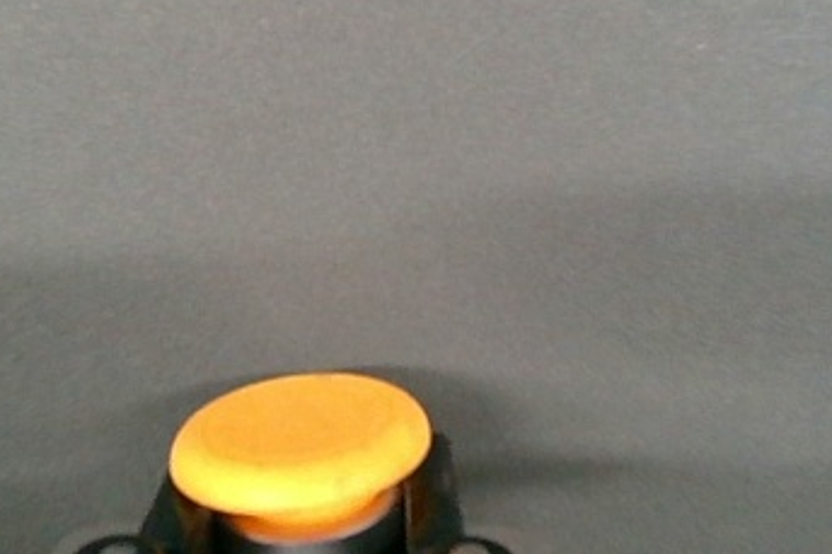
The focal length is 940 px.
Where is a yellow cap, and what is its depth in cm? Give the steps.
Pixel: (293, 456)
Edges: (170, 456), (424, 456)
Apparent size = 424 − 170 = 254 px
Actual size ≈ 3.9 cm
Depth = focal length × actual size / apparent size = 940 × 3.9 / 254 = 14.4 cm
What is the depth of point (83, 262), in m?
0.170
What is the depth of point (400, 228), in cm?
16.9
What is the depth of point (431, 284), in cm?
16.9
